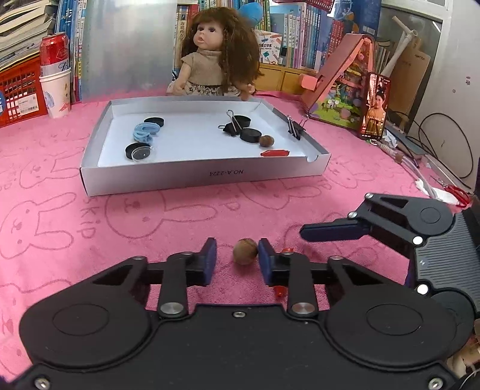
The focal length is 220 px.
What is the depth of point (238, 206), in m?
0.225
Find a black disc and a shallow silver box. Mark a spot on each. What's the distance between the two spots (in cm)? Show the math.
Black disc: pixel (249, 134), depth ≈ 33.2 cm
Shallow silver box: pixel (195, 151), depth ≈ 29.4 cm
Difference across the image ≈ 7.9 cm
Depth difference = 33.2 − 29.4 = 3.8 cm
Total distance = √(difference across the image² + depth difference²) = √(7.9² + 3.8²) = 8.8 cm
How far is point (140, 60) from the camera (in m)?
0.424
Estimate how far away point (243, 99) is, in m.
0.430
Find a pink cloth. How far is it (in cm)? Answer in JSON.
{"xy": [59, 236], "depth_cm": 15.2}
